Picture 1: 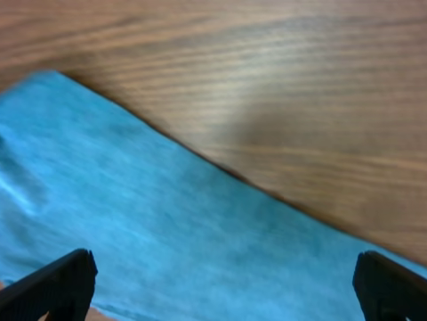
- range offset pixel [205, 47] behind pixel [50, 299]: 7.8 inches
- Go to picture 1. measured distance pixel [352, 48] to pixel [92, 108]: 9.7 inches
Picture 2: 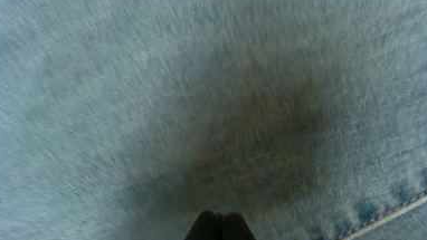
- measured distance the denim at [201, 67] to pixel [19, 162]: 2.9 inches
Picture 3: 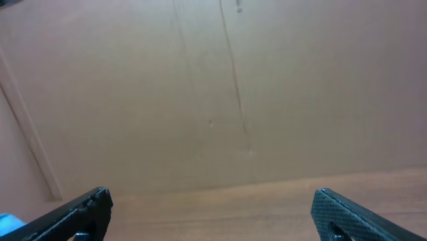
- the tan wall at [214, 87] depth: 25.2 inches
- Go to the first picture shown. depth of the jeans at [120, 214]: 12.5 inches
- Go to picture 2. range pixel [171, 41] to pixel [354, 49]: 2.6 inches
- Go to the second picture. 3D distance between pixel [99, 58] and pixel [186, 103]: 1.4 inches
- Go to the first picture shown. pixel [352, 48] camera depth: 9.8 inches
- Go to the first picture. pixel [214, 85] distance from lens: 10.9 inches
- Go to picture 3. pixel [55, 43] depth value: 29.5 inches
